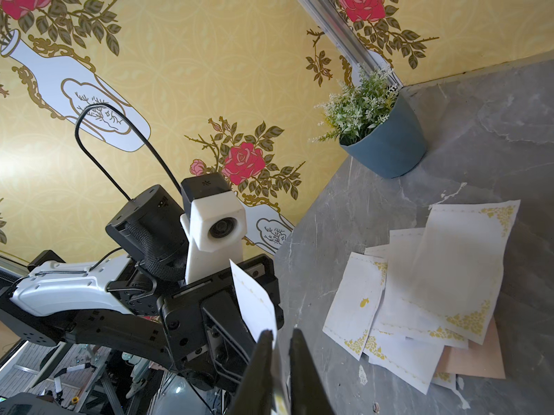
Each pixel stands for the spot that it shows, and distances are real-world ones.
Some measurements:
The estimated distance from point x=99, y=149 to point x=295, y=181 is 54.9 cm.
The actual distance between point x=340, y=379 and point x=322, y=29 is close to 75.1 cm.
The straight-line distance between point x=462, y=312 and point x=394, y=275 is 9.7 cm.
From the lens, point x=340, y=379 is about 33.7 cm away.
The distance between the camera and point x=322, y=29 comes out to 64.1 cm.
